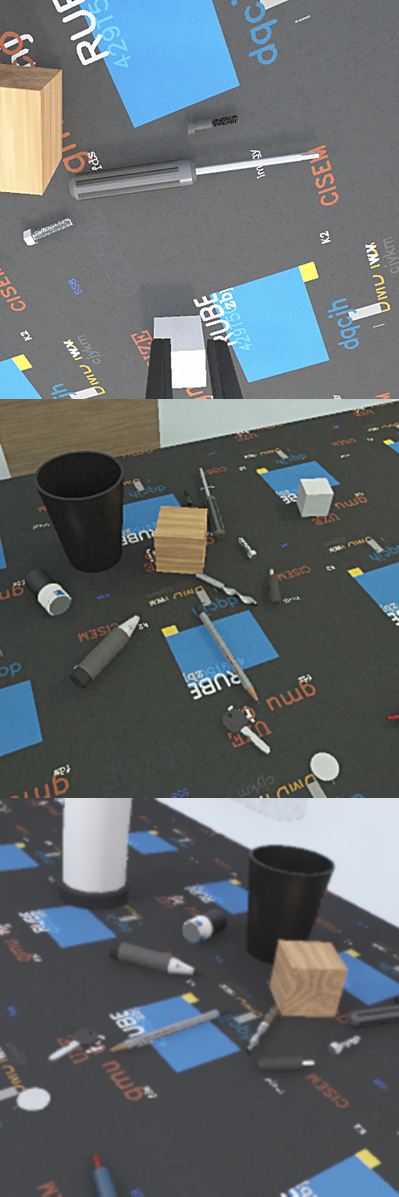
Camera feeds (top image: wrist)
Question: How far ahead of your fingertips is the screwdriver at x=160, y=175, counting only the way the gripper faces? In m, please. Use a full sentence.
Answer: The fingertips would draw level with the screwdriver at x=160, y=175 after a forward move of 0.139 m.

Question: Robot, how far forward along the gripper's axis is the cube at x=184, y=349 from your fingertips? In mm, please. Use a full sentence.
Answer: The along-axis distance from the fingertips to the cube at x=184, y=349 works out to 124 mm.

